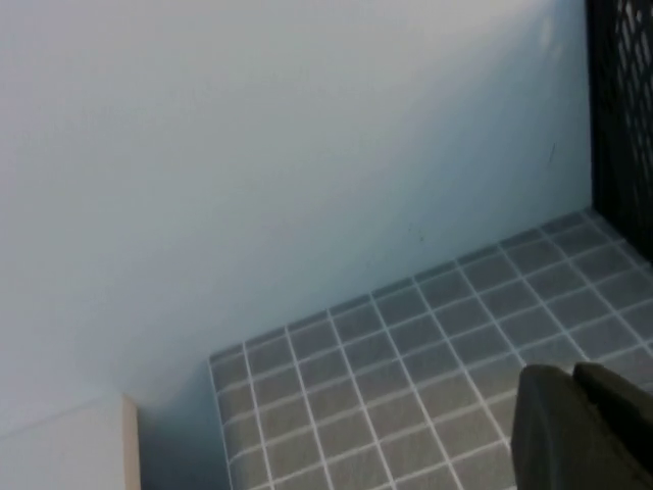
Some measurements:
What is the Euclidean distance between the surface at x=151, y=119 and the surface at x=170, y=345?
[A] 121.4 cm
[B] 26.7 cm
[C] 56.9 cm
B
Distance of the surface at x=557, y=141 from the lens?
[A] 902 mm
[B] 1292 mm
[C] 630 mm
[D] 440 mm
C
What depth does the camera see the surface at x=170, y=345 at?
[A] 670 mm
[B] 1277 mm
A
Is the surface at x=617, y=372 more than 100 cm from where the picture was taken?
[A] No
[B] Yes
A
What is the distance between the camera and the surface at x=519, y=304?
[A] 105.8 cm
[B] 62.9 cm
B
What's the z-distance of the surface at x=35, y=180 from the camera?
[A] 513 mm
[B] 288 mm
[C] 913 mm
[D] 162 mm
A
